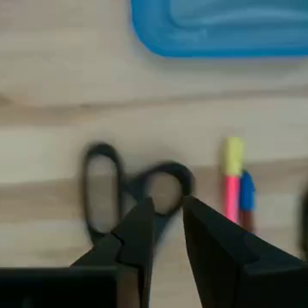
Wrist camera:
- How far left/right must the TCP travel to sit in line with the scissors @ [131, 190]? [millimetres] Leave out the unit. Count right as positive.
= -16
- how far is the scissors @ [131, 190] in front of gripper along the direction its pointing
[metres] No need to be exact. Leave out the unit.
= 0.06
